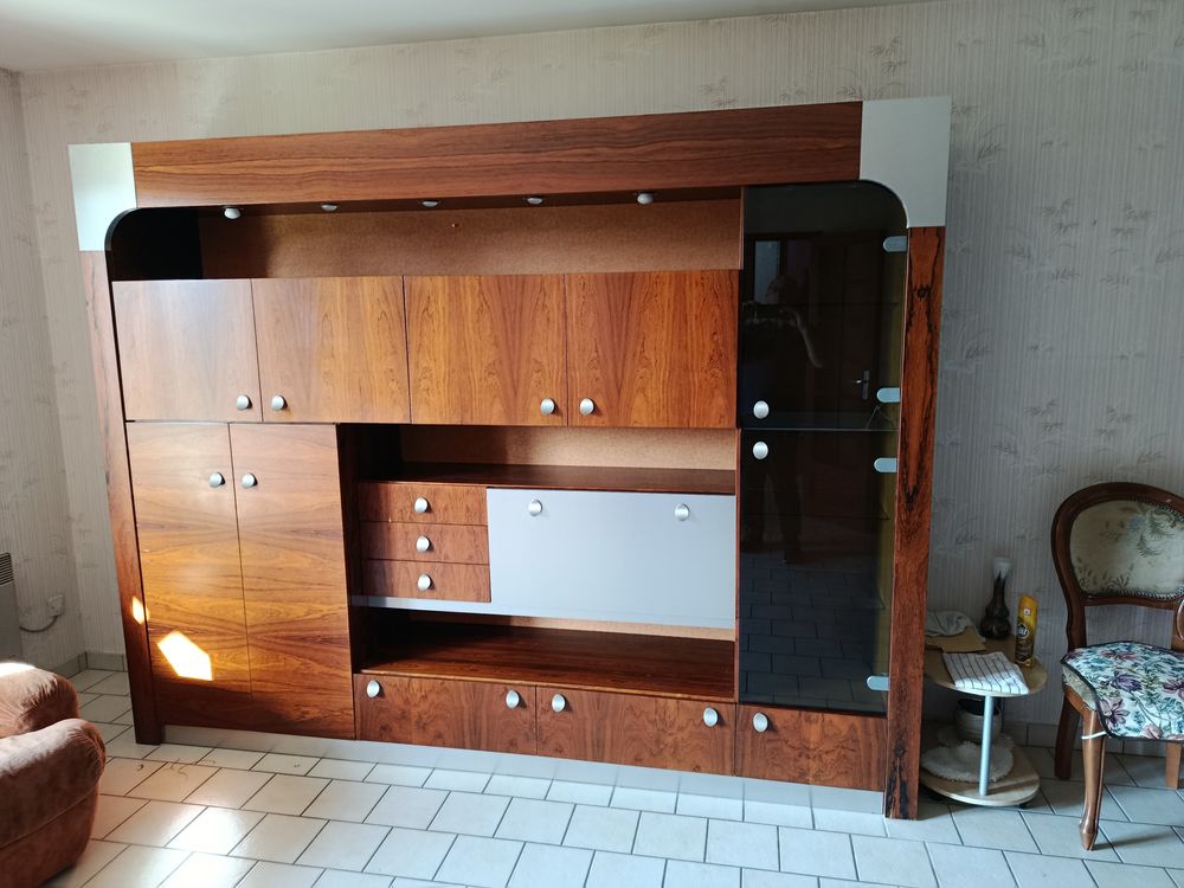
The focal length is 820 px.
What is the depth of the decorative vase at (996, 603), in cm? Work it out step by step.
Edge pixels: (996, 557), (996, 640)
Actual size ~ 27.6 cm
Size in pixels = 640 - 557 = 83 px
Distance = focal length * actual size / size in pixels = 820 * 27.6 / 83 = 272.7 cm
